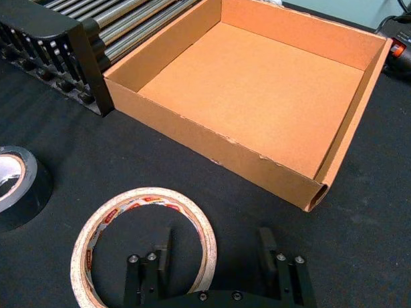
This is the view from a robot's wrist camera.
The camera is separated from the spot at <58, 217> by 19.1 cm.
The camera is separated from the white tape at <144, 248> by 17.9 cm.
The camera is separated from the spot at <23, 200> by 17.7 cm.
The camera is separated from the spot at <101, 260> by 17.4 cm.
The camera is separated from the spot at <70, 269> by 16.1 cm.
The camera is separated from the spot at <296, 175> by 17.0 cm.
